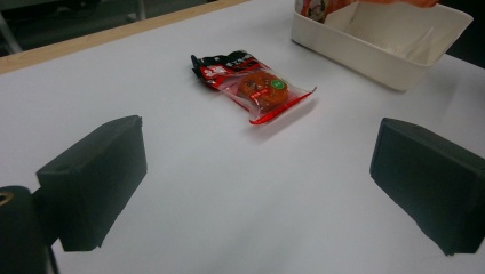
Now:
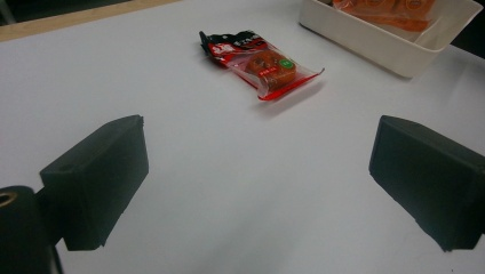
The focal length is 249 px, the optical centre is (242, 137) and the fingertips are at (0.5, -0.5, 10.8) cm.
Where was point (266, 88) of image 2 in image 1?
[258, 110]
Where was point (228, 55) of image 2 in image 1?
[219, 78]
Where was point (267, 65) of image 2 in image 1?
[258, 87]
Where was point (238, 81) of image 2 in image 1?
[230, 104]
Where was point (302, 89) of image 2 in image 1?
[295, 109]
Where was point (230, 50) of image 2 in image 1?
[222, 72]
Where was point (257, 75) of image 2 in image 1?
[248, 99]
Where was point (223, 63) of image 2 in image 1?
[215, 86]
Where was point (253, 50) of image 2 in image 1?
[244, 72]
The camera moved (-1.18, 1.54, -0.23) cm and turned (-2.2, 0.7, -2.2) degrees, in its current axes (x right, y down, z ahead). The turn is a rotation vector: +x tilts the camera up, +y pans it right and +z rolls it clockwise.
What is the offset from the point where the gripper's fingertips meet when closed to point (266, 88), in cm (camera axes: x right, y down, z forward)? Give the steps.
Match in image 1: (258, 110)
Lens distortion: small
With the camera's turn undone = (258, 110) rotated by (2.2, -0.7, 2.2) degrees = (256, 101)
Disparity in y = 101 - 88 = 13 px
Pixels from centre = 101 - 137 = -36 px
Depth = (focal length · move down - pixels from centre · move ahead) / disparity = (249 · 1.54 - (-36) · (-0.23)) / 13 = (383.46 - 8.28) / 13 = 375.18 / 13 = 28.9 cm
Right of the camera = (x - centre x) · depth / focal length = (266 - 242) · 28.9 / 249 = 2.8 cm
Down from the camera = (y - centre y) · depth / focal length = (88 - 137) · 28.9 / 249 = -5.7 cm
From the fingertips = (right, down, depth) - fingertips = (2.8, -5.7, 28.9) - (0.5, -0.5, 10.8) = (2.3, -5.2, 18.1) cm
Would closing now pinch that exact spot? no
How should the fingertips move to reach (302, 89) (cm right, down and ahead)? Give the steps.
Match in image 1: (295, 109)
Lens distortion: small
With the camera's turn undone = (295, 109) rotated by (2.2, -0.7, 2.2) degrees = (293, 101)
Disparity in y = 101 - 89 = 12 px
Pixels from centre = 101 - 137 = -36 px
Depth = (focal length · move down - pixels from centre · move ahead) / disparity = (249 · 1.54 - (-36) · (-0.23)) / 12 = (383.46 - 8.28) / 12 = 375.18 / 12 = 31.3 cm
Right of the camera = (x - centre x) · depth / focal length = (302 - 242) · 31.3 / 249 = 7.5 cm
Down from the camera = (y - centre y) · depth / focal length = (89 - 137) · 31.3 / 249 = -6.0 cm
From the fingertips = (right, down, depth) - fingertips = (7.5, -6.0, 31.3) - (0.5, -0.5, 10.8) = (7.0, -5.5, 20.5) cm
Would closing now pinch that exact spot? no
